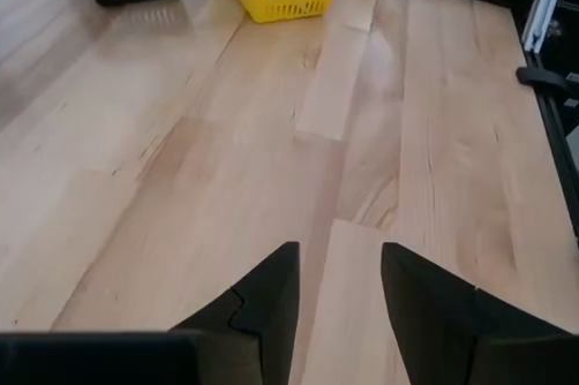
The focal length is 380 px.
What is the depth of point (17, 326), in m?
0.198
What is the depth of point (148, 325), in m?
0.209
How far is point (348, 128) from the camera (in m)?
0.330
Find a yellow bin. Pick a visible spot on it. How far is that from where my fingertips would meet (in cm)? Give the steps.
Where the fingertips would meet: pixel (343, 262), depth ≈ 11.0 cm
Yellow bin: pixel (268, 5), depth ≈ 38.1 cm
Ahead = object depth − fingertip depth = 38.1 − 11.0 = 27.1 cm
Right of the fingertips ≈ -5.2 cm
Down from the fingertips ≈ -21.6 cm
Total distance = √(ahead² + right² + down²) = √(27.1² + (-5.2)² + (-21.6)²) = 35.0 cm
